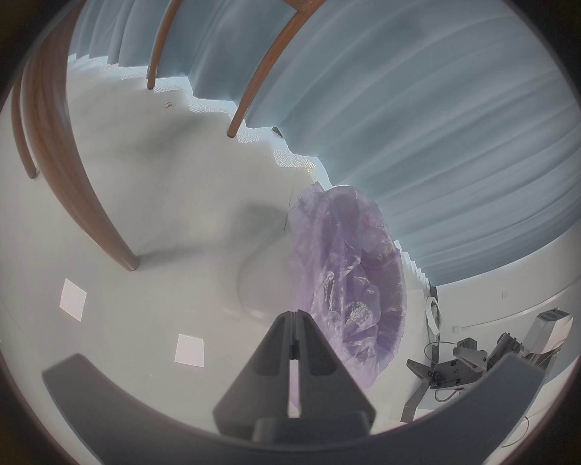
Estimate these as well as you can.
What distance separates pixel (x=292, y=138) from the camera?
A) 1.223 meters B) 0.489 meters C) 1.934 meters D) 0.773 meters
B
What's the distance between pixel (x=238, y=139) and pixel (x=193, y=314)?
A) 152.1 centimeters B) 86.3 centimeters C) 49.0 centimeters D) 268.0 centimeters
C
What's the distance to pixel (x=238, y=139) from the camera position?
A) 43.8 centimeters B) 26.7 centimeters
A
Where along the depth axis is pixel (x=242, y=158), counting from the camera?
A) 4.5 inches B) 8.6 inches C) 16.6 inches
C
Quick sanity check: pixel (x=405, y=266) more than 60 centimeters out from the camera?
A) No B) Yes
B
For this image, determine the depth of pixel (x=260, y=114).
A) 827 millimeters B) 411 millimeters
B
